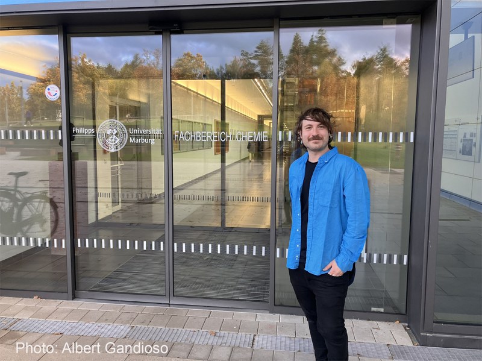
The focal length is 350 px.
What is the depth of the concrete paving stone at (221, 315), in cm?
369.7
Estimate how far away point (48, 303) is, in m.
3.93
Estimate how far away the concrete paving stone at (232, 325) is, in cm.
346.1
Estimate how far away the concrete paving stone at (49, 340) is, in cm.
315.4
